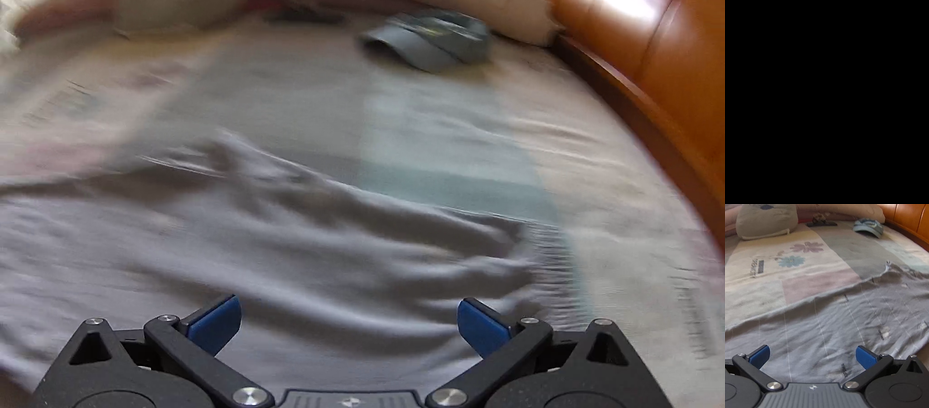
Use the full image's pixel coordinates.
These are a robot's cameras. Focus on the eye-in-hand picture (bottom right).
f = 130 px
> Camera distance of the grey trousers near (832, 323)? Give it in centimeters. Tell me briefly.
The depth of the grey trousers near (832, 323) is 19.7 cm.
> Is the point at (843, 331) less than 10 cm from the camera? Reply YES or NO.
NO
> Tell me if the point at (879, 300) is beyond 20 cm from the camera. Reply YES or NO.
YES
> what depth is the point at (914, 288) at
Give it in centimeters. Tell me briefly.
The z-distance from the camera to the point at (914, 288) is 29.1 cm.
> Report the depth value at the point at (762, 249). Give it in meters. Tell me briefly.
The distance from the camera to the point at (762, 249) is 0.390 m.
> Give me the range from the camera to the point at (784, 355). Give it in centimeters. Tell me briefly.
The point at (784, 355) has a depth from the camera of 15.8 cm.
